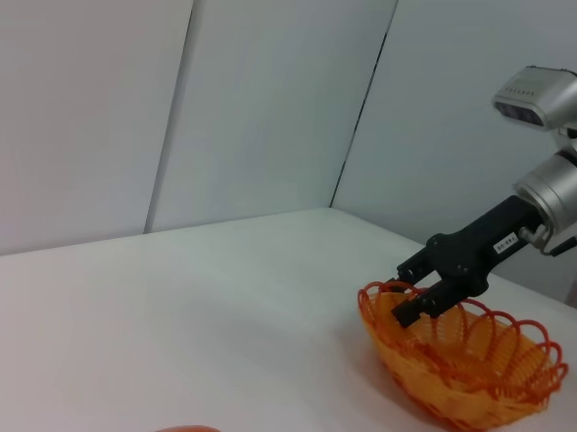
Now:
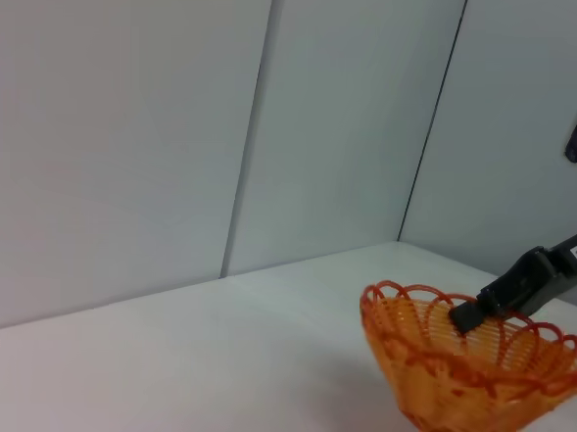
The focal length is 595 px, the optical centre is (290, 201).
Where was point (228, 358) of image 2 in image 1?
[144, 310]
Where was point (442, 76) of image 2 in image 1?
[380, 45]
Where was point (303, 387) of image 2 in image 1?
[219, 340]
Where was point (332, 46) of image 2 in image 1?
[268, 1]
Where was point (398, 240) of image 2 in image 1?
[330, 206]
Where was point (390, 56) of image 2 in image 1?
[328, 18]
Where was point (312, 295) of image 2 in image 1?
[238, 254]
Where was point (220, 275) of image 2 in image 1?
[144, 230]
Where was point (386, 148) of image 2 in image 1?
[321, 113]
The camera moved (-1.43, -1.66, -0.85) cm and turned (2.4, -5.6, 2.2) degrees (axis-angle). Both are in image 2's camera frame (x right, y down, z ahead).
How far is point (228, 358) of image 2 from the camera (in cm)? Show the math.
Match in image 1: (144, 310)
Lens distortion: small
With the camera's turn undone = (144, 310) rotated by (-2.4, 5.6, -2.2) degrees = (208, 338)
Parallax in x = 208 − 228 = -20 px
Pixels from centre = 208 − 290 = -82 px
Depth = (focal length × move right − pixels from centre × move ahead) ÷ parallax = (595 × (-1.43) − (-82) × (-0.85)) ÷ (-20) = (-850.85 − 69.7) ÷ (-20) = -920.55 ÷ (-20) = 46.0 cm
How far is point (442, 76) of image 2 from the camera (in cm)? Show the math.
Match in image 1: (380, 45)
Lens distortion: small
With the camera's turn undone = (380, 45) rotated by (-2.4, 5.6, -2.2) degrees = (434, 64)
Parallax in y = 64 − 76 = -12 px
Pixels from centre = 64 − 201 = -137 px
Depth = (focal length × move down − pixels from centre × move ahead) ÷ parallax = (595 × (-1.66) − (-137) × (-0.85)) ÷ (-12) = (-987.7 − 116.45) ÷ (-12) = -1104.15 ÷ (-12) = 92.0 cm
